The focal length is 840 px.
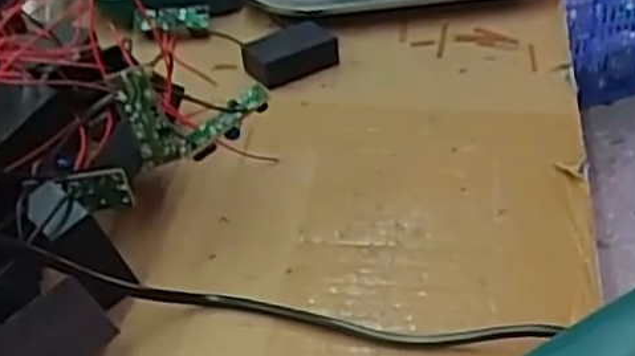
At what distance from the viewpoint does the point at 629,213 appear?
5.388 ft

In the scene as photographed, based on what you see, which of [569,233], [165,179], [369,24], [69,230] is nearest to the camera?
[69,230]

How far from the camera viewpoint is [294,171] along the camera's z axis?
1.369ft

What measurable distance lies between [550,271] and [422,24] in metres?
0.23

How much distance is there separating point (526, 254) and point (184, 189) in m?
0.16

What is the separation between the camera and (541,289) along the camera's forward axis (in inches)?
13.47

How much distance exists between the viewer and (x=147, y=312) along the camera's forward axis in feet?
1.13

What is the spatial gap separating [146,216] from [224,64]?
5.54 inches

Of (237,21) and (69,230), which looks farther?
(237,21)

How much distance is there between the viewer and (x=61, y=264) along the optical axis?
32.1cm

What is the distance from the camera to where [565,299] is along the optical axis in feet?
1.10

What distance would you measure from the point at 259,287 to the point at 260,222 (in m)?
0.04

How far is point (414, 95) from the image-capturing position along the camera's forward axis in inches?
18.37

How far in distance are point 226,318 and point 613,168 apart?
5.160ft

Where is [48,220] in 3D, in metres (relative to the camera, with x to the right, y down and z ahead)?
(-0.099, 0.016, 0.329)

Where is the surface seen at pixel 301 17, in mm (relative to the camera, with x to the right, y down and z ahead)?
(-8, -97, 524)

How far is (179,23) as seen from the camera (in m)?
0.54

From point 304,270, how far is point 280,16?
0.21 meters

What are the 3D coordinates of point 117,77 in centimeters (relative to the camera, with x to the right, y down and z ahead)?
(-8.1, -4.1, 36.1)

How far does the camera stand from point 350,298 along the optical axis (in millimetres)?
344

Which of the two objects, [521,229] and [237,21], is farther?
[237,21]

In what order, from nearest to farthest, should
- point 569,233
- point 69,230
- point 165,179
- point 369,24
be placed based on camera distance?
point 69,230 → point 569,233 → point 165,179 → point 369,24
